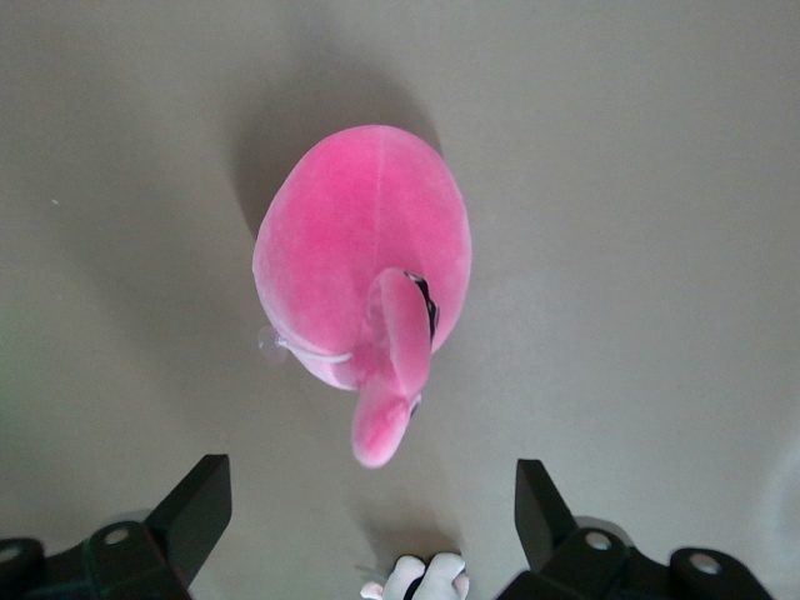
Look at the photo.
The sideways and vertical offset from the gripper's axis to the pink toy @ column 363, row 259 is 12 mm to the left and 78 mm up.
The approach depth from the fingertips to the pink toy @ column 363, row 259 is about 109 mm.
